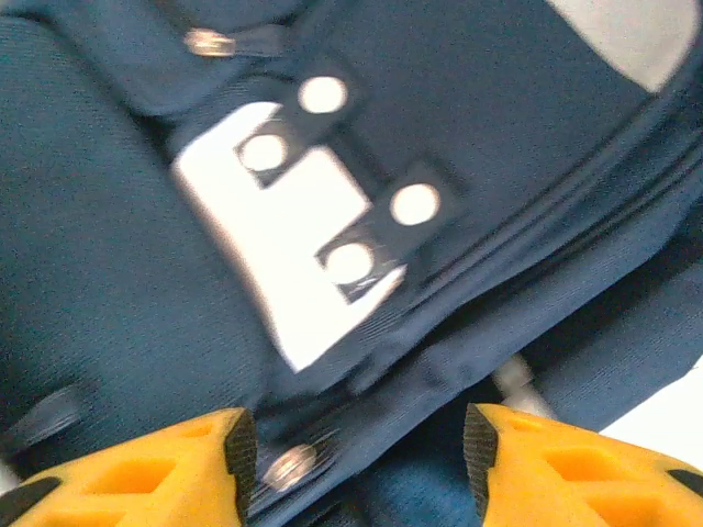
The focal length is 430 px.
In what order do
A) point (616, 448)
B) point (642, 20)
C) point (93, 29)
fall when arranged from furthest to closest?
point (93, 29), point (642, 20), point (616, 448)

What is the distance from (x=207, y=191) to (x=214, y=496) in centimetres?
13.6

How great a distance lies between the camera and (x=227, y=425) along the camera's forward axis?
0.263 ft

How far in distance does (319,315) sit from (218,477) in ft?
0.31

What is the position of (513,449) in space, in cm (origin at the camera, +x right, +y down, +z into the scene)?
(2.6, 3.1, 7.0)

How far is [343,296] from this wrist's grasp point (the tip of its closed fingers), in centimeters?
7.4

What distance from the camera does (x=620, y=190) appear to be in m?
0.14

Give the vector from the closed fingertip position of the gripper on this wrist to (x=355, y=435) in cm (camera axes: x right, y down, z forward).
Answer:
(-0.1, 2.6, 6.0)

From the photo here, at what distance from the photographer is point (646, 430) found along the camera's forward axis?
184 mm

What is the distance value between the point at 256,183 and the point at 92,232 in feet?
0.26

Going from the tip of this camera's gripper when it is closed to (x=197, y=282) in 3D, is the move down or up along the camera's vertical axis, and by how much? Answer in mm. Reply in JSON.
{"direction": "up", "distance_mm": 28}

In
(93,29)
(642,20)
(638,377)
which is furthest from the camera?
(93,29)

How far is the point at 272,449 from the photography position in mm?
154

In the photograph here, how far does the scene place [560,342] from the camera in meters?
0.15

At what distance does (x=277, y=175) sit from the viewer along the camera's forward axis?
177 mm

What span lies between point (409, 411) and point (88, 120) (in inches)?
7.63

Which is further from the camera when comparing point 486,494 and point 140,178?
point 140,178

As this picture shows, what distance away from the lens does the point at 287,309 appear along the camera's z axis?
0.17 m

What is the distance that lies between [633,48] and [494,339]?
5.64 inches

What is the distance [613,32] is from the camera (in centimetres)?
18.5

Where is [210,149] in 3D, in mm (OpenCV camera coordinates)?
(-62, -49, 185)

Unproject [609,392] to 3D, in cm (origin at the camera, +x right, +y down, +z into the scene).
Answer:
(8.7, 4.4, 14.5)

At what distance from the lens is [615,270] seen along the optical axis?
0.14m

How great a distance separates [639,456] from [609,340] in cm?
9.1

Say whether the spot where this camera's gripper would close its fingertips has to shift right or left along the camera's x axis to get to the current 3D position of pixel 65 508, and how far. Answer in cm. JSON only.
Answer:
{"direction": "left", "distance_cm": 4.0}

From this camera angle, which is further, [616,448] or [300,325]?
[300,325]

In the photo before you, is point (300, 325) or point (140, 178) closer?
point (300, 325)
